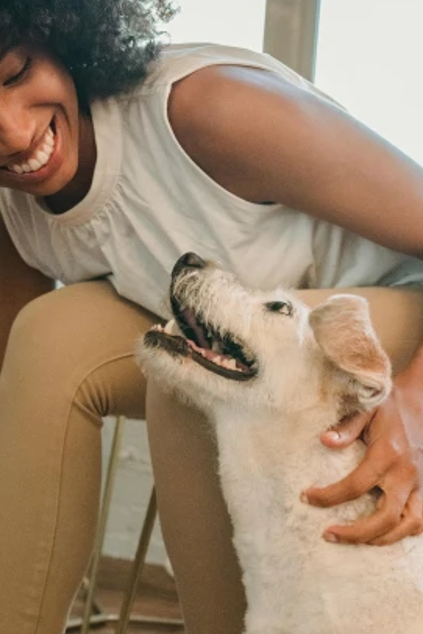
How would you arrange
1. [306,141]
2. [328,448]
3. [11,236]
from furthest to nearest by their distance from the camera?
[11,236] > [306,141] > [328,448]

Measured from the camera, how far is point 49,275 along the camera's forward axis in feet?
4.70

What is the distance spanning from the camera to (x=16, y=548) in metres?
1.12

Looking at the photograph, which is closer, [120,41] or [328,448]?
[328,448]

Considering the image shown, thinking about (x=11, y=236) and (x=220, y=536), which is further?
(x=11, y=236)

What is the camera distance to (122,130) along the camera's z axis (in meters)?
1.26

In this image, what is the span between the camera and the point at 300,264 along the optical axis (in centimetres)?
124

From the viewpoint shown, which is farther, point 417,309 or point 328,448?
point 417,309

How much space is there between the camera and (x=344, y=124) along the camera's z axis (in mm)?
1154

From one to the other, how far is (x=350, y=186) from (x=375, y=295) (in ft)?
0.37

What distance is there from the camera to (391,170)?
1.13 m

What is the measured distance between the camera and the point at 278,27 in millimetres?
2926

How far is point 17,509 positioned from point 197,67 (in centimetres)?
48

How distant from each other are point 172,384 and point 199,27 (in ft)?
7.21

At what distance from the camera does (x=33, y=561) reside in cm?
112

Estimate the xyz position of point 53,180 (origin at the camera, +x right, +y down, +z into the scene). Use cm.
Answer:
(-16, -14, 123)

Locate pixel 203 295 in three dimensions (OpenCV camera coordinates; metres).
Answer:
(-0.01, -0.02, 1.01)

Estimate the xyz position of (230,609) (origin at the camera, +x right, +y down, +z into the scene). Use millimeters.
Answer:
(19, 289, 1145)

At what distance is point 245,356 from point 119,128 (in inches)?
14.8

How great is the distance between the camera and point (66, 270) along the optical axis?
1347 mm

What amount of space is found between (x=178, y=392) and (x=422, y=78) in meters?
1.89

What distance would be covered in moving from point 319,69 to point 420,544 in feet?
6.97

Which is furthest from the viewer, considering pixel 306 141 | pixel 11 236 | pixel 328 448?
pixel 11 236
